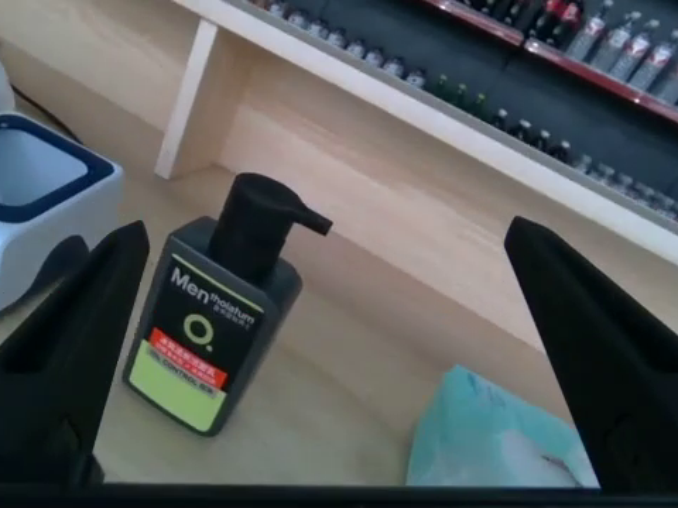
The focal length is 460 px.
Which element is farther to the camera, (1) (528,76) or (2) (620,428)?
(1) (528,76)

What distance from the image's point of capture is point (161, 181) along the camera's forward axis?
18.05 inches

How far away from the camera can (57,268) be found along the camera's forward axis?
270 millimetres

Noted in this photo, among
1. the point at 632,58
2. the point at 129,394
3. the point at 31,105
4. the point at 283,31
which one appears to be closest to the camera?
the point at 129,394

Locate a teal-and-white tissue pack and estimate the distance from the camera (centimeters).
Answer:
(496, 438), 24.0 centimeters

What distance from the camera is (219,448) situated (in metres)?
0.254

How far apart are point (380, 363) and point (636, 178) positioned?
1.854 metres

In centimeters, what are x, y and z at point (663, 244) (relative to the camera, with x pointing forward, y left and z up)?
(34.7, -22.9, 0.6)

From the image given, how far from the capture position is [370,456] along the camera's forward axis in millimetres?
291

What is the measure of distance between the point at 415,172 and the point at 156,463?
14.42 inches

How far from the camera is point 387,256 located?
0.520 meters

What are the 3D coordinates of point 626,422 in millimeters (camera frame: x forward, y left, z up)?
(81, -48, -28)

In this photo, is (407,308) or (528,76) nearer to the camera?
(407,308)

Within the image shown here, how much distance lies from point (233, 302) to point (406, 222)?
32.8 cm

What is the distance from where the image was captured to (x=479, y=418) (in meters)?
0.262

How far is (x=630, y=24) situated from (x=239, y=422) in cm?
190.4

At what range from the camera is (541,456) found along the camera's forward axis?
0.235 metres

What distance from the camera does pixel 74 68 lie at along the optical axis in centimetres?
55.5

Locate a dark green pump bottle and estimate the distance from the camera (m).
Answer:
[205,332], 0.217 m
